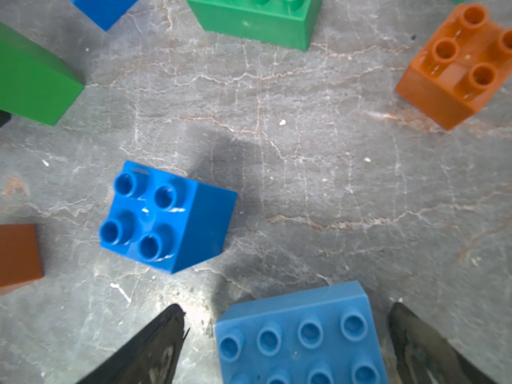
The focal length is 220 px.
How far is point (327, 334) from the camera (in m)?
0.081
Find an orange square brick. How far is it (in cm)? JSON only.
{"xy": [473, 52], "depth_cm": 8.6}
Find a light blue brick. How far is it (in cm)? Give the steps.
Location: (302, 338)
Endpoints: (220, 360), (375, 331)
Apparent span = sqrt((375 - 220)^2 + (360 - 331)^2) = 158 px
Physical span: about 5.9 cm
Depth = focal length * physical span / apparent span = 220 * 5.9 / 158 = 8.2 cm
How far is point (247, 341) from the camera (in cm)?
8.5
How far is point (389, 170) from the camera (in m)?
0.104
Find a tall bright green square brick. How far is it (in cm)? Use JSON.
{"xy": [276, 21], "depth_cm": 10.3}
